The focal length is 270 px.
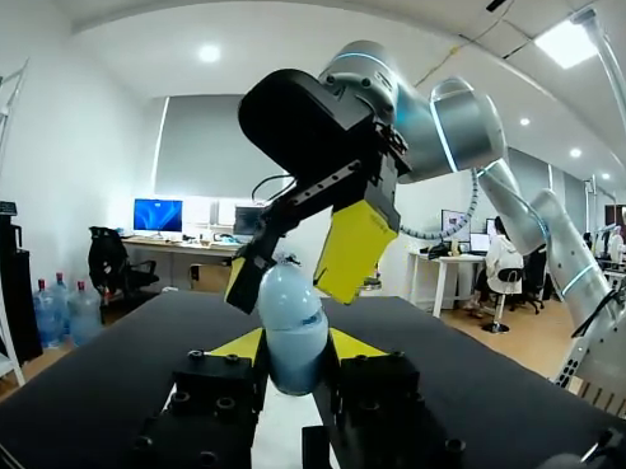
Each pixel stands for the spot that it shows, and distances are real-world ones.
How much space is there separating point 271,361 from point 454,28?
7.820ft

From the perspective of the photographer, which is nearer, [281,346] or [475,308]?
[281,346]

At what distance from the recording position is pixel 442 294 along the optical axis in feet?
7.759

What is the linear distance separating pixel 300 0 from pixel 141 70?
1748 millimetres

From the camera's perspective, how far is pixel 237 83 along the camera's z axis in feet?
8.082

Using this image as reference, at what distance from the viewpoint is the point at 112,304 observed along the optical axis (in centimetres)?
183.0

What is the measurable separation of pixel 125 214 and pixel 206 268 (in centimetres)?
188.3

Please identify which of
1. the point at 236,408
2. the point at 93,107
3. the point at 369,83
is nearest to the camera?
the point at 236,408

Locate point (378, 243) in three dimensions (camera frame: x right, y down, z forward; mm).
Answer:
(28, 4, 114)

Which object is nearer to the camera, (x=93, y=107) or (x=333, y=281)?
(x=333, y=281)

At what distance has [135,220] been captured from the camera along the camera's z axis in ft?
7.871

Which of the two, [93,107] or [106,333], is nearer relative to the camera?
[106,333]

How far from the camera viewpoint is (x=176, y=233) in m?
2.502

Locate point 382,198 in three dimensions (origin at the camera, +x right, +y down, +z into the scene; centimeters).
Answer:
(3.2, -1.6, 12.0)

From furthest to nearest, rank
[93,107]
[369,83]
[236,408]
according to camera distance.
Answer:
[93,107]
[369,83]
[236,408]

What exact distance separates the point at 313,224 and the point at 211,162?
131.5 centimetres

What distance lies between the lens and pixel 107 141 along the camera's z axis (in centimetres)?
197.6

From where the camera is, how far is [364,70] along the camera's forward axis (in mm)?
227

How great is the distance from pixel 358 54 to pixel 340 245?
0.863ft

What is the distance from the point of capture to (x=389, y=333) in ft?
1.540

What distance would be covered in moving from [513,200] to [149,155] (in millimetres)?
3307

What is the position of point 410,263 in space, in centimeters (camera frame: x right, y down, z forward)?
(108.2, 32.5, 283.2)

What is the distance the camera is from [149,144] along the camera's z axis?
2.627 m
